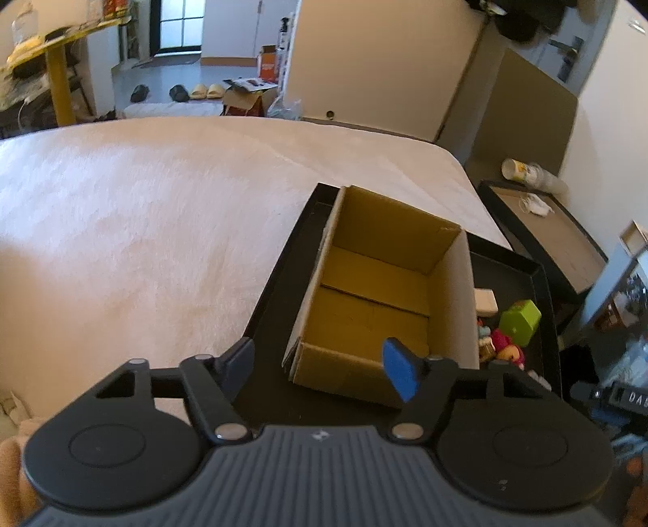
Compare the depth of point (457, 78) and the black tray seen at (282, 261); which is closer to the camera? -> the black tray seen at (282, 261)
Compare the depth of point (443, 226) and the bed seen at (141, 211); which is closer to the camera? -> point (443, 226)
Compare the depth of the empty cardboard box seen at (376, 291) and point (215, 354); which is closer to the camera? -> point (215, 354)
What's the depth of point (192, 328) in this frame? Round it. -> roughly 29cm
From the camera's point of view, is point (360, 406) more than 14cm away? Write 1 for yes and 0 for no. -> 1
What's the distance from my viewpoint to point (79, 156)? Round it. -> roughly 45cm
